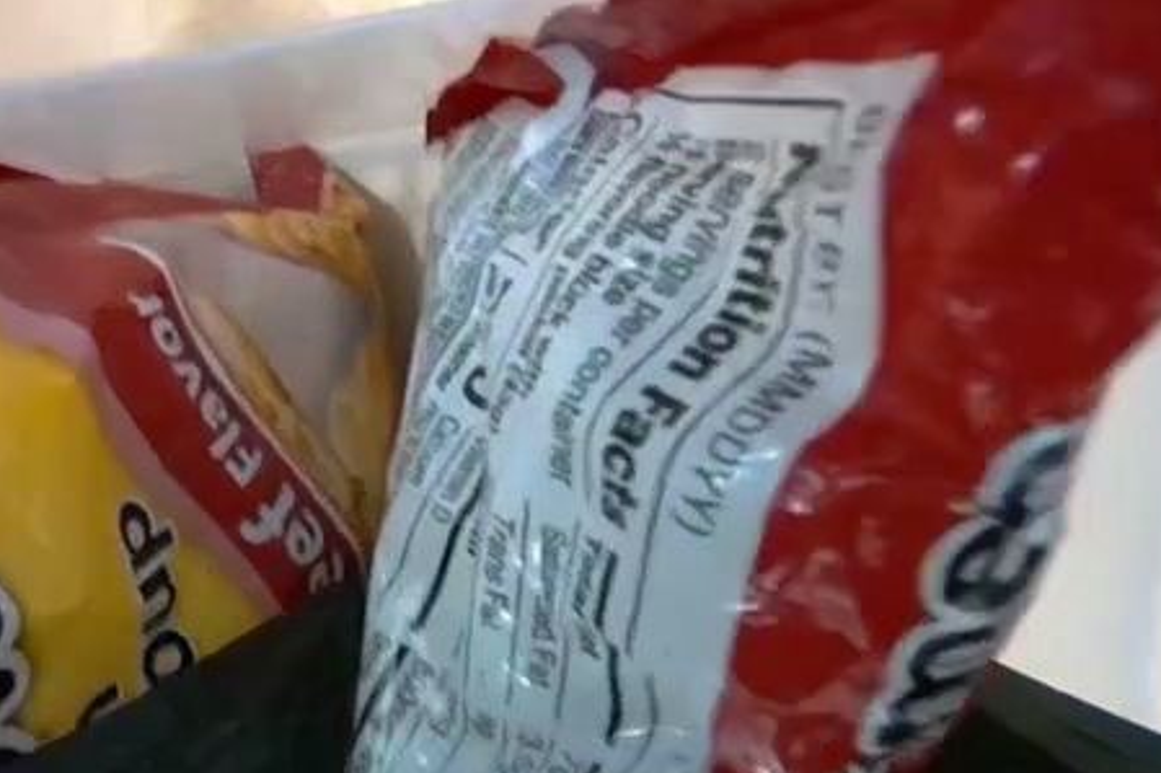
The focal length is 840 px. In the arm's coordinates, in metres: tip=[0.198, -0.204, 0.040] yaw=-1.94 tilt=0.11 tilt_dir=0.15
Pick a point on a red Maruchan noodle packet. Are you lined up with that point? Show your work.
Red Maruchan noodle packet: pixel (818, 223)
Spot straight below the gripper: (573, 615)
Offset right in the image ≈ 0.015 m
Offset up in the image ≈ 0.048 m
Image right, in the arm's axes = (cos(yaw), sin(yaw)) = (cos(-1.94), sin(-1.94)) = (-0.361, -0.933)
Image up, in the arm's axes = (-sin(yaw), cos(yaw)) = (0.933, -0.361)
Move = offset right * image right + offset up * image up = 0.015 * (-0.361, -0.933) + 0.048 * (0.933, -0.361) = (0.039, -0.031) m
Target = tip + move = (0.198, -0.204) + (0.039, -0.031) = (0.237, -0.235) m
Distance to move = sqrt(0.039^2 + (-0.031)^2) = 0.050 m
Lined up (within 0.02 m)? 0.050 >= 0.02, so no
